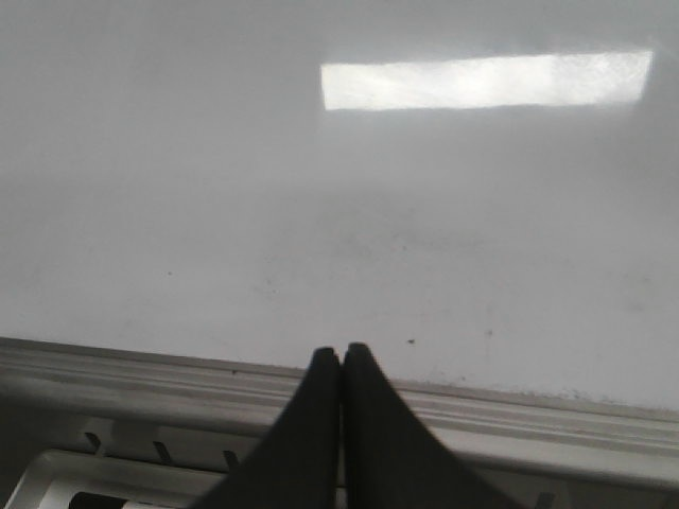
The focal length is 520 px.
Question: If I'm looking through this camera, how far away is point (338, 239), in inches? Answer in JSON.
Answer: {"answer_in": 7.6}

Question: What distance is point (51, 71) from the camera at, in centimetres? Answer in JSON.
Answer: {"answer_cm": 21.8}

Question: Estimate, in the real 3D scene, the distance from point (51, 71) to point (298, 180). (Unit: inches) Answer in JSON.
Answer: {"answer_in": 4.5}

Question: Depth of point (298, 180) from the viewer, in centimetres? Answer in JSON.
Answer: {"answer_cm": 20.3}

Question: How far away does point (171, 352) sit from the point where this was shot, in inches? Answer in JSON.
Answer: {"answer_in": 7.1}

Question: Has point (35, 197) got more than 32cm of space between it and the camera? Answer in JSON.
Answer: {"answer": false}

